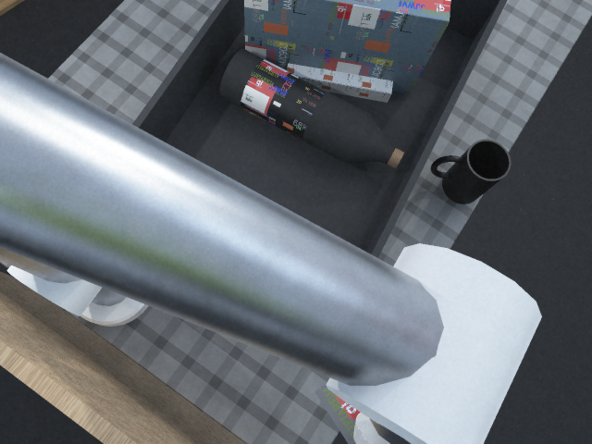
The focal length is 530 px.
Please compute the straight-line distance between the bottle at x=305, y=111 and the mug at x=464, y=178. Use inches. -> 10.6 in
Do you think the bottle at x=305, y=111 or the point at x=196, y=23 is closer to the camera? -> the bottle at x=305, y=111
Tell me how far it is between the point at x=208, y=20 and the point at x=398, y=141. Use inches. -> 14.6 in
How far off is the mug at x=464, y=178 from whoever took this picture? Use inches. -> 32.6 in
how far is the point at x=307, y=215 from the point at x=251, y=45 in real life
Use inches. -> 11.7 in
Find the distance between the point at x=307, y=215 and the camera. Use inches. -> 34.5 in
